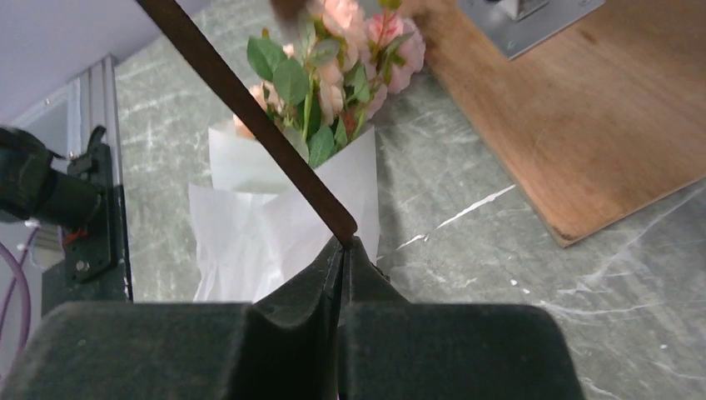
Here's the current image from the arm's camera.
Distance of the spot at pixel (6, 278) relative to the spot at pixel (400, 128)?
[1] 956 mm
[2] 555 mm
[2] 555 mm

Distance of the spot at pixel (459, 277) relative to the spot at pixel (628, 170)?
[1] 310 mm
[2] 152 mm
[2] 152 mm

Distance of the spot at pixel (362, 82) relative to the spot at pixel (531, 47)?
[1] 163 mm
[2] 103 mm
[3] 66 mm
[1] 163 mm

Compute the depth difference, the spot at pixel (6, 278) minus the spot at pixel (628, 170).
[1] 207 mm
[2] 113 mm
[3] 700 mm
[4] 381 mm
[1] 207 mm

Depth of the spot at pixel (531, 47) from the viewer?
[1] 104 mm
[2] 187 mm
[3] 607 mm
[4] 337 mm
[4] 337 mm

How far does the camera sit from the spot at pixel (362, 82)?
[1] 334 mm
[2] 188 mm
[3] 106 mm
[1] 334 mm

